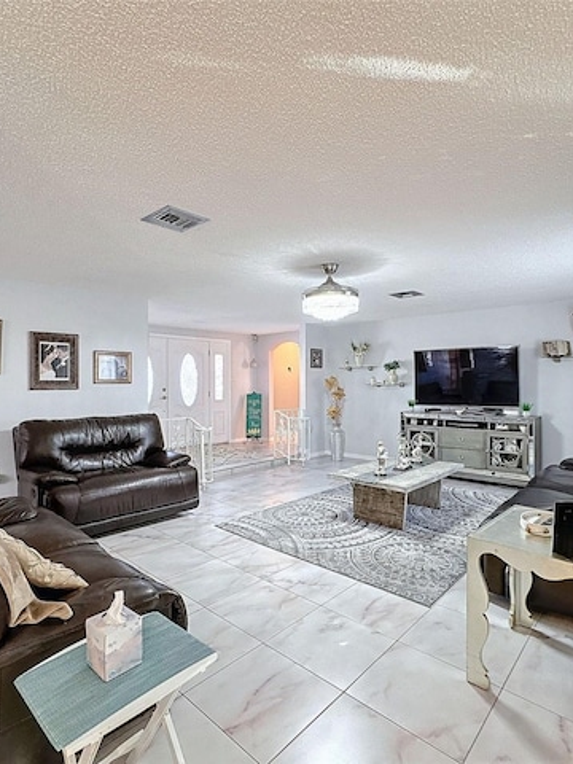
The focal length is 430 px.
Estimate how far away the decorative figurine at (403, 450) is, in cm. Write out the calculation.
Edge pixels: (404, 436), (402, 470)
Real size ≈ 35.6 cm
Size in pixels = √((404 - 402)² + (470 - 436)²) = 34 px
Depth = focal length · real size / size in pixels = 430 · 35.6 / 34 = 450.2 cm
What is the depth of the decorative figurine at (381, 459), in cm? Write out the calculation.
Edge pixels: (382, 441), (380, 476)
Real size ≈ 34.4 cm
Size in pixels = √((382 - 380)² + (476 - 441)²) = 35 px
Depth = focal length · real size / size in pixels = 430 · 34.4 / 35 = 422.6 cm
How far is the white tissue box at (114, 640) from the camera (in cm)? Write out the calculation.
Edge pixels: (106, 611), (106, 682)
Real size ≈ 18.9 cm
Size in pixels = 682 - 611 = 71 px
Depth = focal length · real size / size in pixels = 430 · 18.9 / 71 = 114.5 cm
